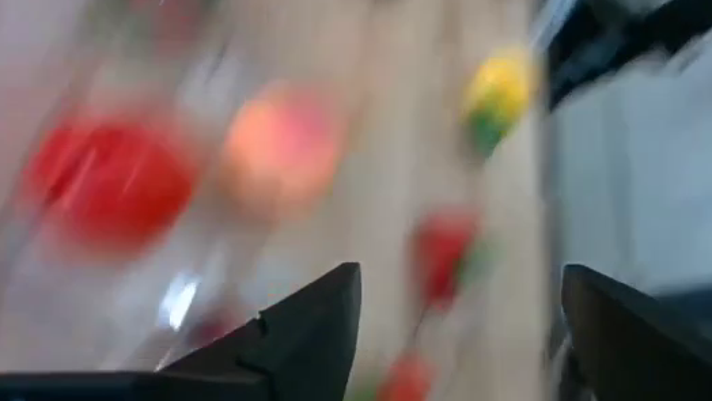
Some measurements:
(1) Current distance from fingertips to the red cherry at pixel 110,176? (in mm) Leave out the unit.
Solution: 126
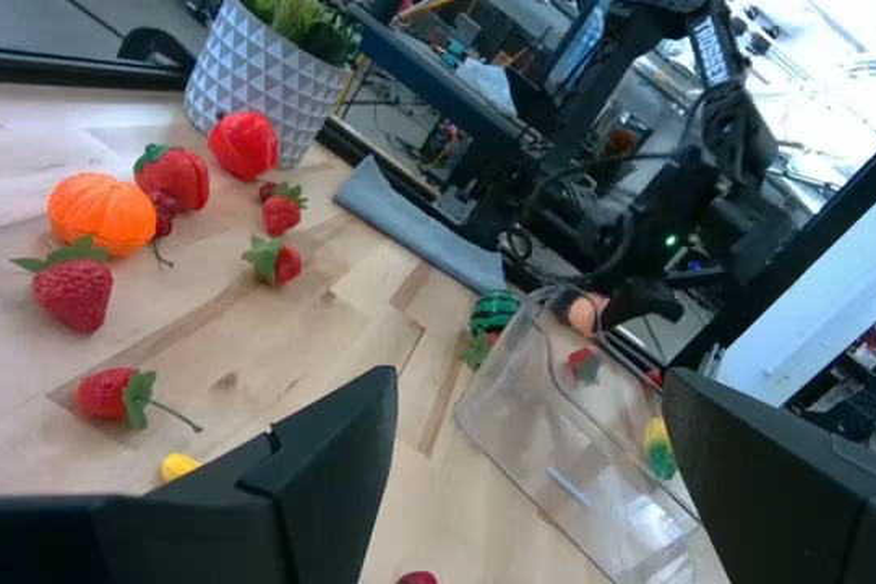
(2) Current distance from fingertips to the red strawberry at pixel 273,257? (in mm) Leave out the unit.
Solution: 263
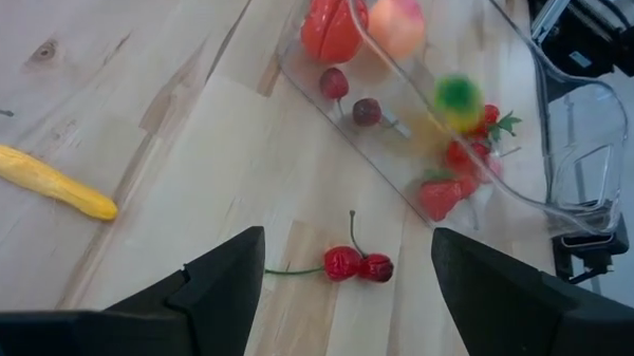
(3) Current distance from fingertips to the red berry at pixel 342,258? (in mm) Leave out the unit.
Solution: 112
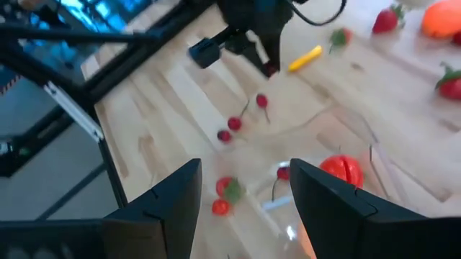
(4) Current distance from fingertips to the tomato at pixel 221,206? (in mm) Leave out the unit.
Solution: 241
